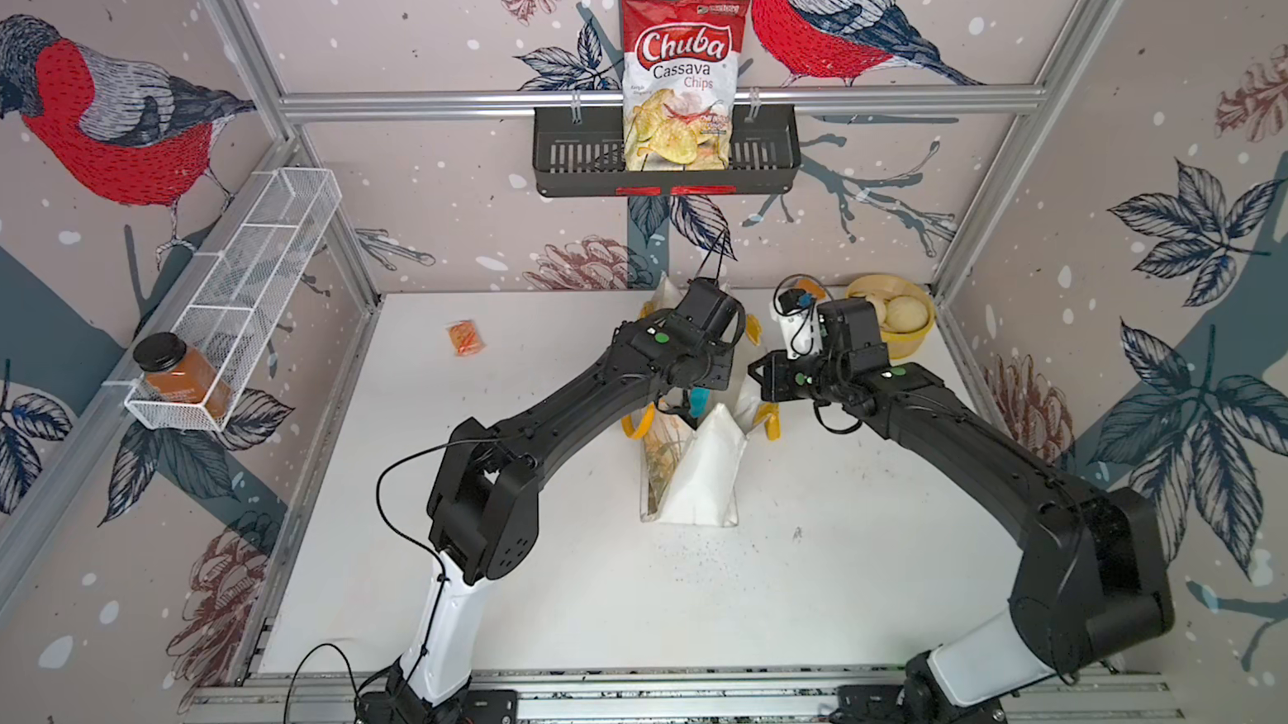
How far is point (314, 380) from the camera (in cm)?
114.4
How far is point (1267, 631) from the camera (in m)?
0.652
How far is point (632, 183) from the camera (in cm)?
90.4
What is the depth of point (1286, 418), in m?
0.628
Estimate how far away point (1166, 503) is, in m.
0.768
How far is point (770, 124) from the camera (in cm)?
94.5
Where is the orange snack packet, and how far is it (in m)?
(467, 340), 1.132 m
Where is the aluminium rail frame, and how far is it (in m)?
(1088, 721), 0.750 m
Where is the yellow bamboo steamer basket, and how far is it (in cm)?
(906, 311), 111.4 cm
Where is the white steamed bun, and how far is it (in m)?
(901, 313), 1.113 m
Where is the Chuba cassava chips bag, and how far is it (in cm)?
(678, 49), 86.5 cm
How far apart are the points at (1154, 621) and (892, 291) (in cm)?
80.0
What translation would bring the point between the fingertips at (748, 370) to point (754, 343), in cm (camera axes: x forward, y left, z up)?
0.7, -1.1, 4.0
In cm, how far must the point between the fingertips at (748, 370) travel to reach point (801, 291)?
14.9
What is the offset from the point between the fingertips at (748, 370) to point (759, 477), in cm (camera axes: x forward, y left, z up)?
8.5, -3.6, -17.7
